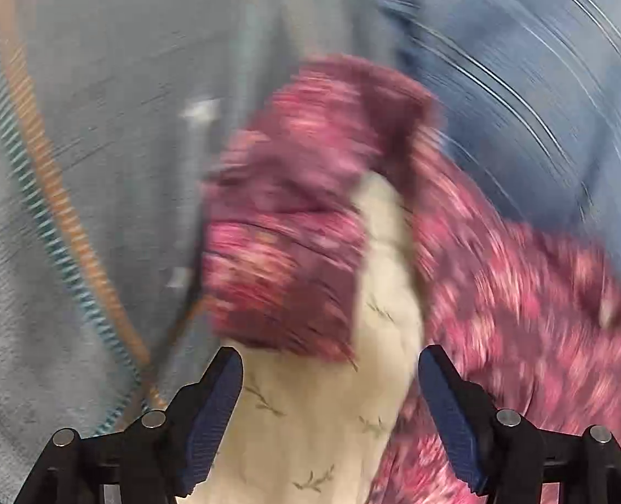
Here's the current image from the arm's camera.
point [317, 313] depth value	17.8 cm.
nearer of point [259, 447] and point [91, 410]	Point [91, 410].
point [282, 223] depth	17.6 cm.
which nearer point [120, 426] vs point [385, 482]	Point [120, 426].
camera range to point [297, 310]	17.3 cm.
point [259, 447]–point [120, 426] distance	7.5 cm.
